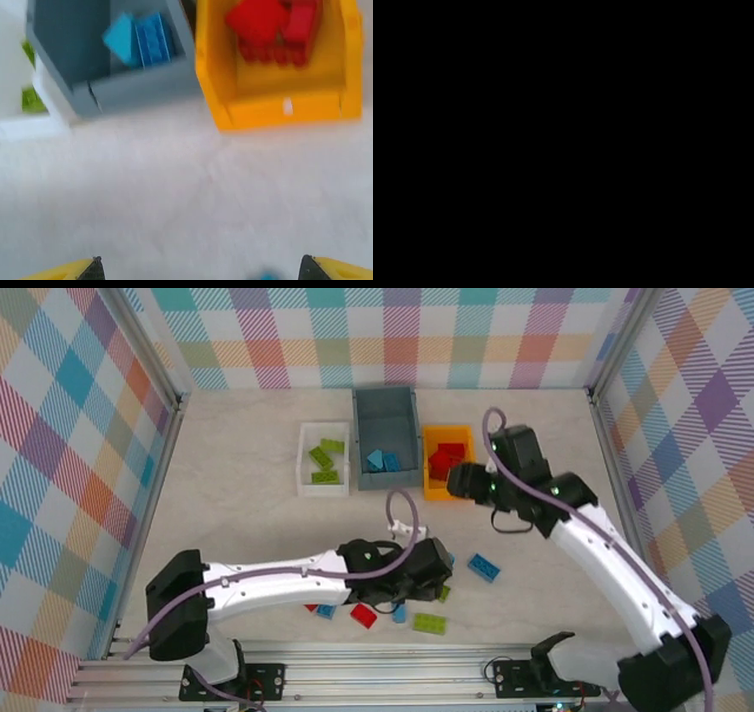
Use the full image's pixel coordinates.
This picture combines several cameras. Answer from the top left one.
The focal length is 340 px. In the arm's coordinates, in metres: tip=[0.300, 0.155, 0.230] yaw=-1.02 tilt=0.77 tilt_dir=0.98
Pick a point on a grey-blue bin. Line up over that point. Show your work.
Grey-blue bin: pixel (72, 20)
Spot straight below the gripper: (294, 241)
Offset right in the image ≈ -0.202 m
Offset up in the image ≈ 0.227 m
Image right, in the arm's axes = (cos(yaw), sin(yaw)) = (cos(-1.02), sin(-1.02)) = (0.523, -0.852)
Image up, in the arm's axes = (-sin(yaw), cos(yaw)) = (0.852, 0.523)
Move = offset right × image right + offset up × image up = -0.202 × (0.523, -0.852) + 0.227 × (0.852, 0.523) = (0.088, 0.291) m
New position = tip + move = (0.300, 0.155) + (0.088, 0.291) = (0.388, 0.446) m
Distance to move = √(0.088² + 0.291²) = 0.304 m
Already lined up (within 0.02 m)? 0.304 ≥ 0.02, so no
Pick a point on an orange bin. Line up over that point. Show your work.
Orange bin: pixel (276, 105)
Spot straight below the gripper: (294, 241)
Offset right in the image ≈ -0.001 m
Offset up in the image ≈ 0.111 m
Image right, in the arm's axes = (cos(yaw), sin(yaw)) = (cos(-1.02), sin(-1.02)) = (0.523, -0.852)
Image up, in the arm's axes = (-sin(yaw), cos(yaw)) = (0.852, 0.523)
Move = offset right × image right + offset up × image up = -0.001 × (0.523, -0.852) + 0.111 × (0.852, 0.523) = (0.094, 0.059) m
New position = tip + move = (0.300, 0.155) + (0.094, 0.059) = (0.394, 0.214) m
Distance to move = √(0.094² + 0.059²) = 0.111 m
Already lined up (within 0.02 m)? 0.111 ≥ 0.02, so no
